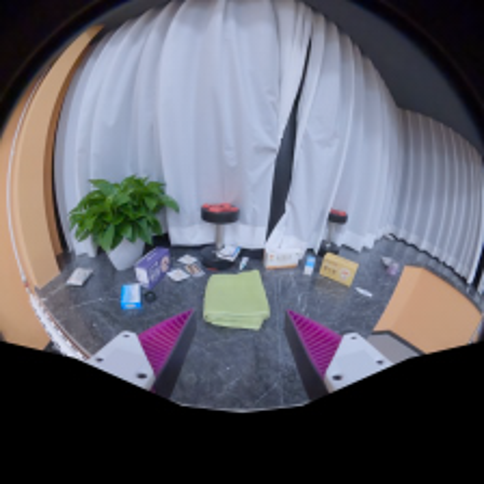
From the lens, the towel at pixel <230, 299> is about fifty-eight centimetres away.
Edge to edge, the towel at pixel <230, 299> spans nineteen centimetres.
